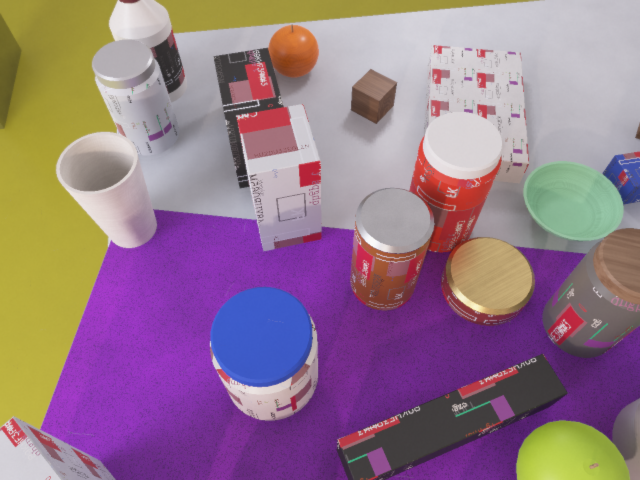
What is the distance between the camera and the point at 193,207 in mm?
618

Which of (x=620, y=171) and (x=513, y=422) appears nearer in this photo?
(x=513, y=422)

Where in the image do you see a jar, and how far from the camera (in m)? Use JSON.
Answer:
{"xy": [136, 95], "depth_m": 0.572}

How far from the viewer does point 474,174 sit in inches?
18.57

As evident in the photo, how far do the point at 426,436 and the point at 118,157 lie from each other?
0.386 m

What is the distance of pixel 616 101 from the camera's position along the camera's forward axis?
27.47 inches

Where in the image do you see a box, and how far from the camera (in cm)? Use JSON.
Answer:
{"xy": [283, 175], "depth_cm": 48.6}

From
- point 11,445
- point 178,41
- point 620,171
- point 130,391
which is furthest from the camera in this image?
point 178,41

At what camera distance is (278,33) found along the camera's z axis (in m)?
0.685

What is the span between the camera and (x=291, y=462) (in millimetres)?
479

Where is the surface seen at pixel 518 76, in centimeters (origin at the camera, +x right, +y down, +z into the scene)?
(24.0, -19.7, 67.0)

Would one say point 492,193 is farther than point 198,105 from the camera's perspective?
No

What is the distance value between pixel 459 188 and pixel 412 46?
0.346 metres

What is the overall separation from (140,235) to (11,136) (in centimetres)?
128.8

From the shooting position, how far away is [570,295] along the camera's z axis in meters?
0.477

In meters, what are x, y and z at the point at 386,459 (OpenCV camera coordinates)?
(0.052, 0.172, 0.436)

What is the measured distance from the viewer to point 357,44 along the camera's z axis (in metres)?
0.756

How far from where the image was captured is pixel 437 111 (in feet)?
2.104

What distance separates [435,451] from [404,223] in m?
0.183
